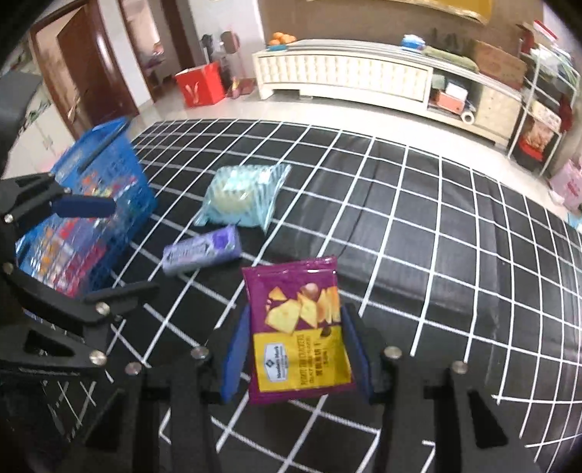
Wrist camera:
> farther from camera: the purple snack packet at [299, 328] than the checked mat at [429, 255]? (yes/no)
no
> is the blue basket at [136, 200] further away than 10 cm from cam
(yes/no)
yes
